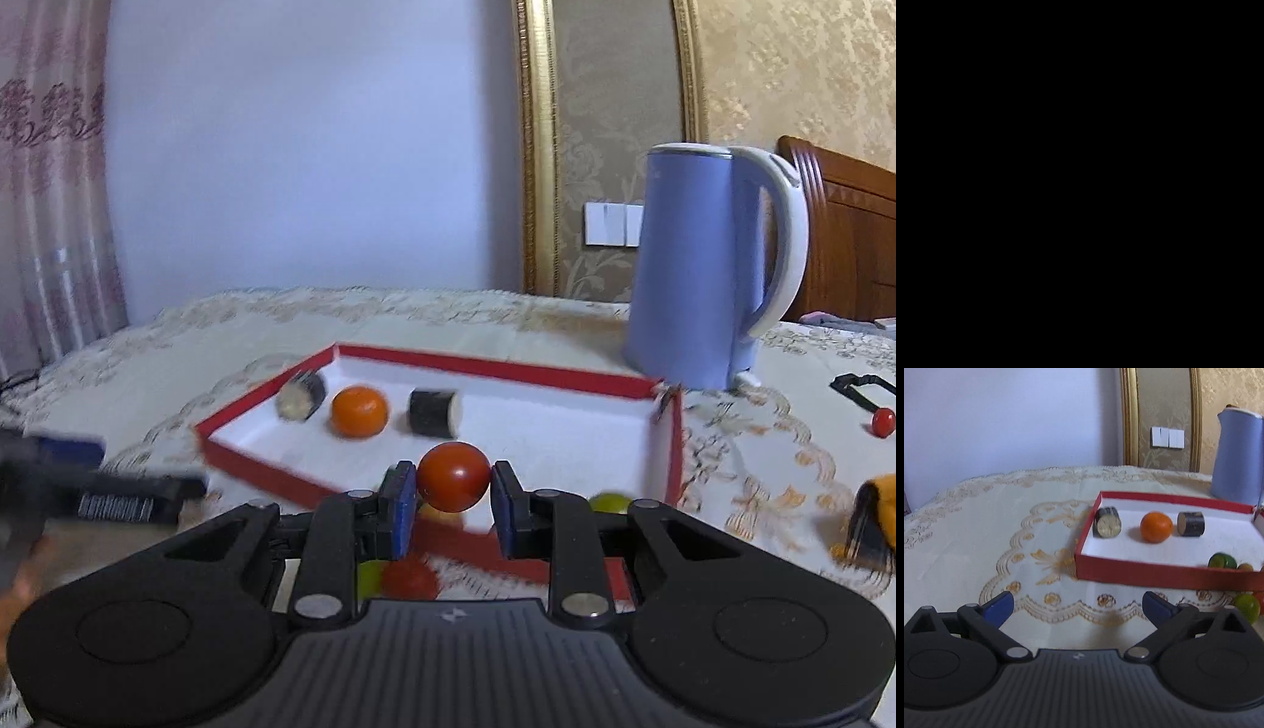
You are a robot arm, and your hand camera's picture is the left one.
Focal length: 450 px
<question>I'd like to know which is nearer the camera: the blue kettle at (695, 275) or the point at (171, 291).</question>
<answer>The blue kettle at (695, 275) is closest.</answer>
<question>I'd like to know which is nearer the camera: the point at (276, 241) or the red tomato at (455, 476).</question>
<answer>The red tomato at (455, 476) is closest.</answer>
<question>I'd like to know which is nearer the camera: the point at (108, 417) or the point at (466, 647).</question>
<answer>The point at (466, 647) is closest.</answer>
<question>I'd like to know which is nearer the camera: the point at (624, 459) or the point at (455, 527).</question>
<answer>The point at (455, 527) is closest.</answer>
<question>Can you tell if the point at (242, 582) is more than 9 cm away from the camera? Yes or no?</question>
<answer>no</answer>
